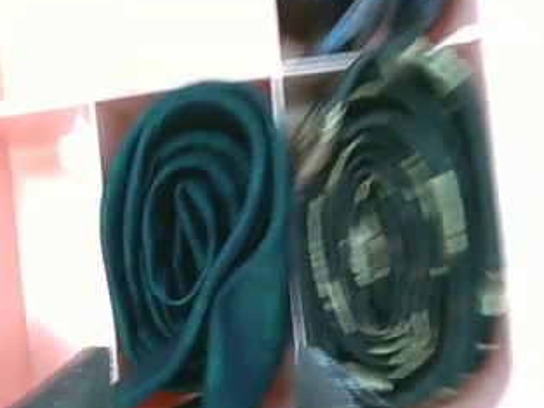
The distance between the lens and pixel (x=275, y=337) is 20.9 centimeters.
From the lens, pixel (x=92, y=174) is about 28.4 centimeters away.
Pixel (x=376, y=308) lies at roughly 23.9 centimeters from the camera.
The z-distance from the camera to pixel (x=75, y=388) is 13.0 centimeters.
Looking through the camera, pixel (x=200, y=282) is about 21.4 centimeters away.
